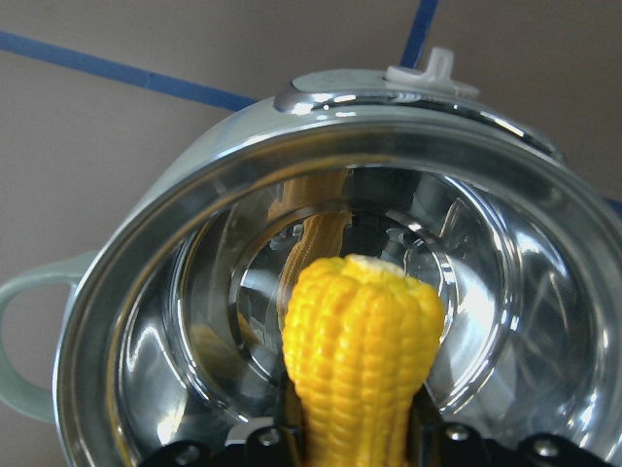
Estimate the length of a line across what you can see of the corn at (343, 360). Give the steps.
Real size: about 4.4 cm
Edge pixels: (285, 360), (432, 360)
Apparent size = 432 - 285 = 147 px
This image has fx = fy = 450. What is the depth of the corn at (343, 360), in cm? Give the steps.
Distance = focal length * real size / apparent size = 450 * 4.4 / 147 = 13.5 cm
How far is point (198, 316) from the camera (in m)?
0.234
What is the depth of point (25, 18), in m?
0.250
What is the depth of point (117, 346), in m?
0.172
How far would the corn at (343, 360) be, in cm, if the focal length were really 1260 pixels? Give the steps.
Distance = focal length * real size / apparent size = 1260 * 4.4 / 147 = 37.7 cm
